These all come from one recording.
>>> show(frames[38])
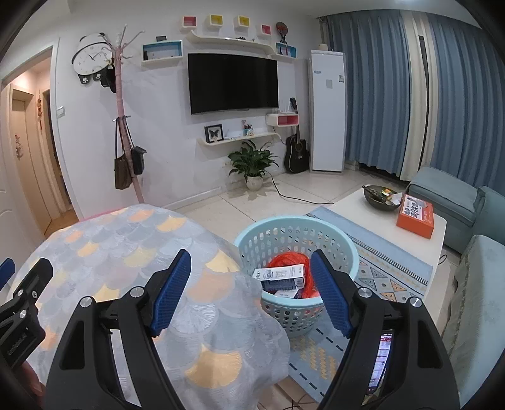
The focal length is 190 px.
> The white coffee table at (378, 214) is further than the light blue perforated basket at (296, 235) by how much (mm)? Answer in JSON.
{"result_mm": 397}
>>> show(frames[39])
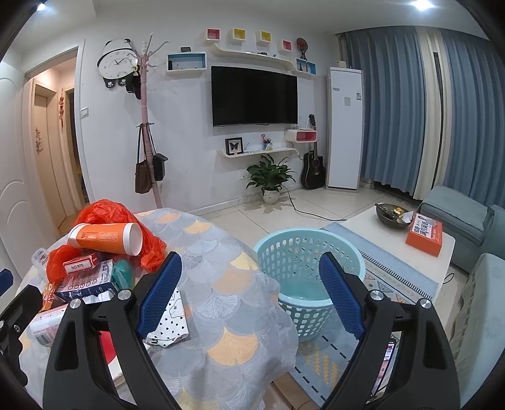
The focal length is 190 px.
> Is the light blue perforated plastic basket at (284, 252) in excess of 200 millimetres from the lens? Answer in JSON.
{"result": true}
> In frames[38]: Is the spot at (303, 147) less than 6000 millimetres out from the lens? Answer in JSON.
{"result": true}
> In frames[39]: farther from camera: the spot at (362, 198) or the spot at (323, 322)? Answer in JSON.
{"result": "spot at (362, 198)"}
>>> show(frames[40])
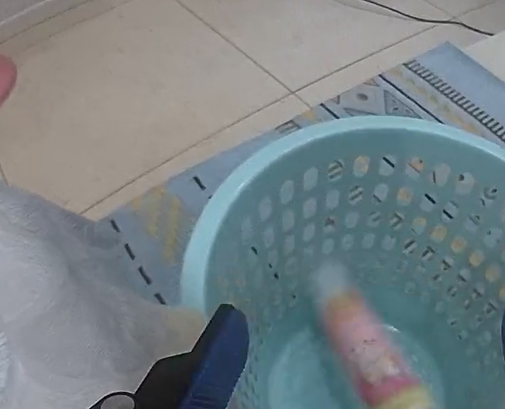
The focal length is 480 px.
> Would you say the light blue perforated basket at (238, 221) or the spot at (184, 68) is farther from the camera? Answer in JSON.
{"result": "spot at (184, 68)"}
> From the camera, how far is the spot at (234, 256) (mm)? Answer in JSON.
{"result_mm": 297}
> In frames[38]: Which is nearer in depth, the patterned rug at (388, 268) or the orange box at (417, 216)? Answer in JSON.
{"result": "patterned rug"}
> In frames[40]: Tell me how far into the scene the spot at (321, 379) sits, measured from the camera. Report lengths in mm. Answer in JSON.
{"result_mm": 413}
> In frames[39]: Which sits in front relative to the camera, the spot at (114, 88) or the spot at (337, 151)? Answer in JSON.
{"result": "spot at (114, 88)"}
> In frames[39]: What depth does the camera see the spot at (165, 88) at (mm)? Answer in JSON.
{"result_mm": 1382}
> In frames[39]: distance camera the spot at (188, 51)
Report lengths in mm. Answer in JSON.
{"result_mm": 1316}
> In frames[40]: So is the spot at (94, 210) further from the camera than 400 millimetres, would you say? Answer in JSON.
{"result": true}
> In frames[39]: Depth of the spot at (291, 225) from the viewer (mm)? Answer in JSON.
{"result_mm": 1757}
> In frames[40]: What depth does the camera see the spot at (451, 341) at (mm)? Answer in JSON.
{"result_mm": 399}
